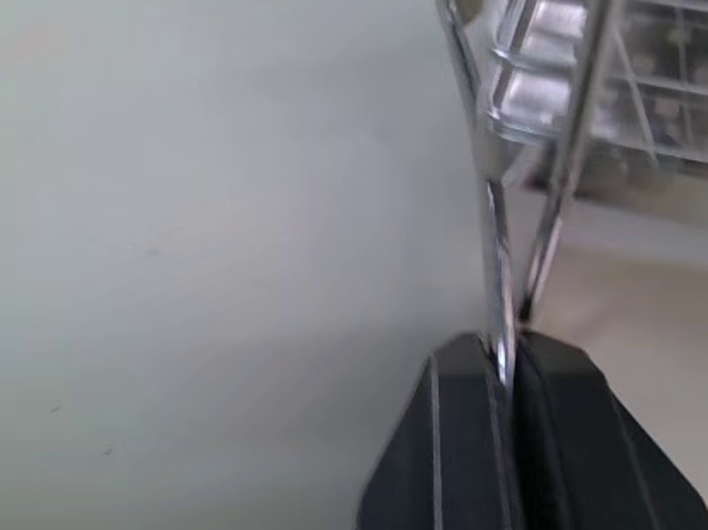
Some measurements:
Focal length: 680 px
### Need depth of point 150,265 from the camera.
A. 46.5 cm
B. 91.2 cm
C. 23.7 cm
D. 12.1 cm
D.

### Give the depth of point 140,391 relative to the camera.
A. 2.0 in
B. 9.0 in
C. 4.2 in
C.

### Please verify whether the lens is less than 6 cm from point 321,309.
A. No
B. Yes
A.

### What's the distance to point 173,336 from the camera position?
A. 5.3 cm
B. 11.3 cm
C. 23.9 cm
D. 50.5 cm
B.

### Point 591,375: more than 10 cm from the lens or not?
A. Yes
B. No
B.

